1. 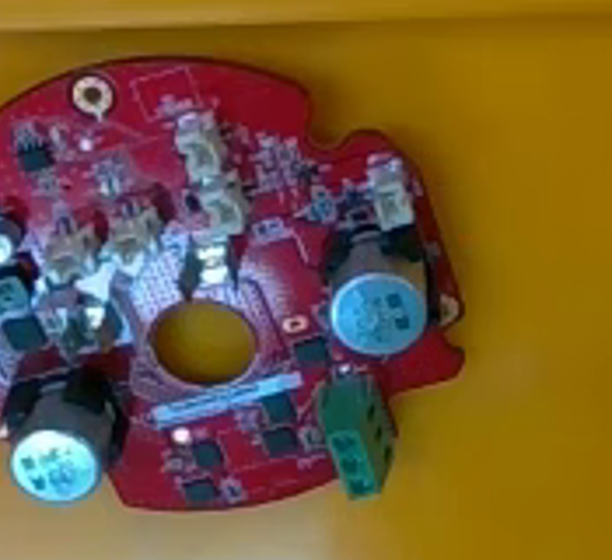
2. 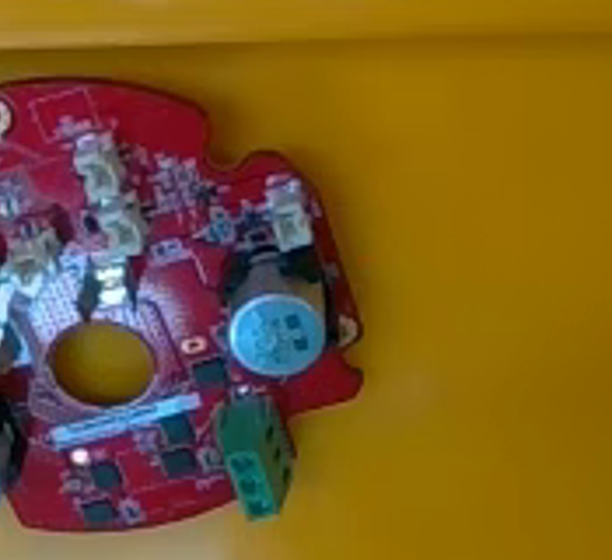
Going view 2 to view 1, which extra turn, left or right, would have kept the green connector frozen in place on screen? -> right
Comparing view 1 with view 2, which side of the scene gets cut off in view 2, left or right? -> left
